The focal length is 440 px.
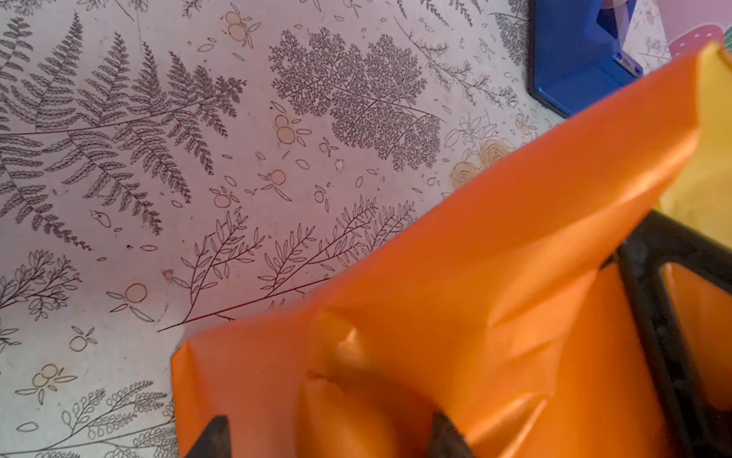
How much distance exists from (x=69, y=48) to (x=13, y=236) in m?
0.079

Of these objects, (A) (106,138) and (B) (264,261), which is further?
(B) (264,261)

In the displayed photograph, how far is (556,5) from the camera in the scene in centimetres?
36.9

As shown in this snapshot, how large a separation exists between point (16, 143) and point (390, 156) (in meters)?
0.191

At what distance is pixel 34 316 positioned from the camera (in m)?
0.162

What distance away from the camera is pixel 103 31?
0.187m

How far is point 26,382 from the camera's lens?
0.159m

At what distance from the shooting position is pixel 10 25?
0.166 meters

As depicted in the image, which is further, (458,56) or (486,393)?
(458,56)

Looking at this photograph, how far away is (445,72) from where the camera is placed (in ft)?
1.033

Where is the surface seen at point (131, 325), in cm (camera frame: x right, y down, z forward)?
(-9.9, 3.7, 18.1)

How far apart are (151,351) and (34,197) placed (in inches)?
2.98

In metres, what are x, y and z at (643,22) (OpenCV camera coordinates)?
(0.340, -0.240, 0.545)

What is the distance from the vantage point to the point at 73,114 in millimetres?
176

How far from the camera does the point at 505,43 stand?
14.36 inches

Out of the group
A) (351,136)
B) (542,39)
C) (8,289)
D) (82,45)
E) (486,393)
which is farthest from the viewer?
(542,39)

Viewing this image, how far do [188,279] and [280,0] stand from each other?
6.17 inches

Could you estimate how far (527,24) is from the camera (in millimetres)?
390

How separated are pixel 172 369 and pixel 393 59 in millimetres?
216

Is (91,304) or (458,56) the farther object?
(458,56)

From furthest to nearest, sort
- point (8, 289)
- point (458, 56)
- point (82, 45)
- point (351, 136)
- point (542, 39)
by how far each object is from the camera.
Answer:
point (542, 39) → point (458, 56) → point (351, 136) → point (82, 45) → point (8, 289)

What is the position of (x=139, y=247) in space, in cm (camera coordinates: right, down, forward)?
(-9.9, 0.7, 18.6)

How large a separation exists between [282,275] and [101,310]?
0.081 meters
